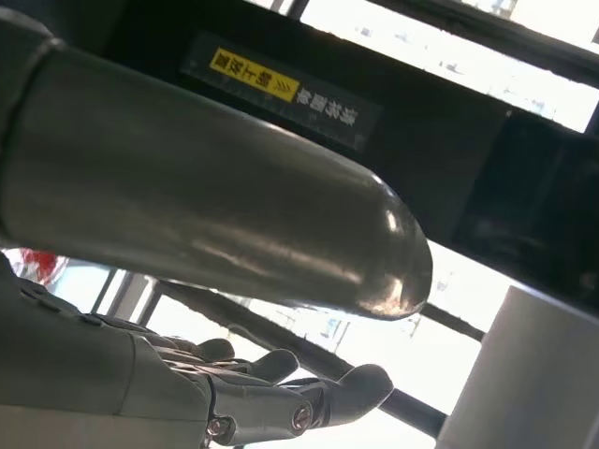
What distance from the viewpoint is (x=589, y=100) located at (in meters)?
2.705

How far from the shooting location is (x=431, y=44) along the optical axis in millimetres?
2923

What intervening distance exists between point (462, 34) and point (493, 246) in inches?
119.11

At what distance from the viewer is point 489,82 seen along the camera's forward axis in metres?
2.831

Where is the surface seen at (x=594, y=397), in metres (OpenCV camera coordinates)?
(1.458, 0.856, 2.072)

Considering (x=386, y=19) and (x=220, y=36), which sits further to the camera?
(x=386, y=19)

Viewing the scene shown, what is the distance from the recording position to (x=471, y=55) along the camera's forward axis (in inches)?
112.80

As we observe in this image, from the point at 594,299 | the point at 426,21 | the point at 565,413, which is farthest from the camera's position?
the point at 426,21

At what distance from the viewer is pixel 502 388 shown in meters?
2.141

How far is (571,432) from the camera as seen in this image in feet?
6.772

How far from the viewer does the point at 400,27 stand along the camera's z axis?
297.2 cm

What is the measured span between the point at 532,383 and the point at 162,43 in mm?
2393

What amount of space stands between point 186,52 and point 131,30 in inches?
2.55

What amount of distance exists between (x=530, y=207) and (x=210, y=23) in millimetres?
343

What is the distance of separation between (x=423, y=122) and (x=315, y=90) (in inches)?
4.04

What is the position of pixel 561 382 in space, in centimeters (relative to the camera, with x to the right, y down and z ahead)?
(131.8, 79.8, 210.4)

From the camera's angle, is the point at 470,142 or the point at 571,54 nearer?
the point at 470,142

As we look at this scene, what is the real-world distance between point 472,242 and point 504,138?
9.5 cm

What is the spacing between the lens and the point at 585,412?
6.782ft

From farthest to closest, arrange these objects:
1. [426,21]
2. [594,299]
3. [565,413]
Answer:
1. [426,21]
2. [565,413]
3. [594,299]

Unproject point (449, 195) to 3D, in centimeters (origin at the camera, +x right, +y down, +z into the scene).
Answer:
(13.2, -2.6, 36.7)

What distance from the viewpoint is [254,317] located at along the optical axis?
269.2cm

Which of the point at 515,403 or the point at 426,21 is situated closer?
the point at 515,403
